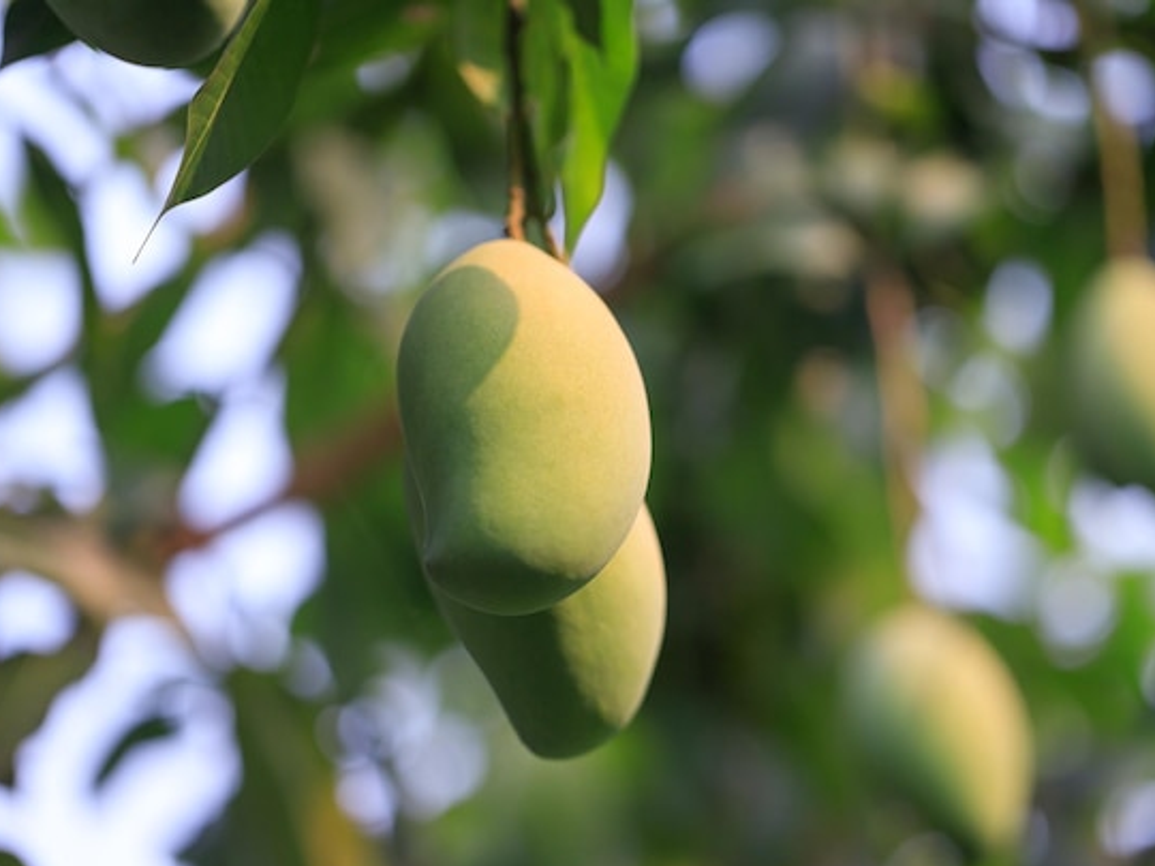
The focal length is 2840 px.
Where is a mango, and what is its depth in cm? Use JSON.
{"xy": [518, 428], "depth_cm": 83.5}
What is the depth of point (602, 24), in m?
0.939
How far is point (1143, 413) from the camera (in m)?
1.130
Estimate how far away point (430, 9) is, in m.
0.994
